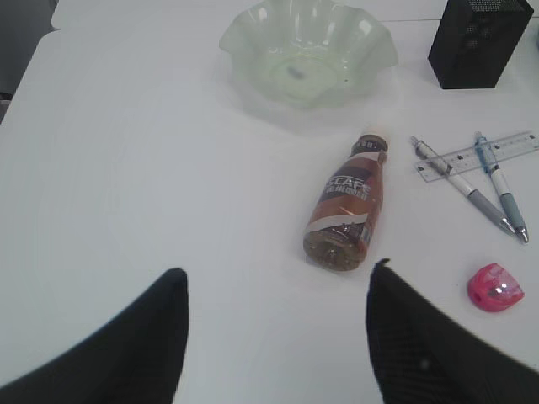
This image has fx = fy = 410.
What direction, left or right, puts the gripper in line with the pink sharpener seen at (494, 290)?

right

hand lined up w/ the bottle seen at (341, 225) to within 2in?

nope

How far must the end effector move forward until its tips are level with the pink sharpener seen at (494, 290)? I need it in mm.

207mm

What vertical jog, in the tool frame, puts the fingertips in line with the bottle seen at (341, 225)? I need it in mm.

down 84mm

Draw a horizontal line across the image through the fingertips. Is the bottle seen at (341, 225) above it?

yep

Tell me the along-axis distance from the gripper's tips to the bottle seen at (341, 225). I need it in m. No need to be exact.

0.22m

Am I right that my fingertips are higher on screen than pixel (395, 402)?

yep

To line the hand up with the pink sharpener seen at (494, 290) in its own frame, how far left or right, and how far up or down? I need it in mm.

right 191mm / down 141mm

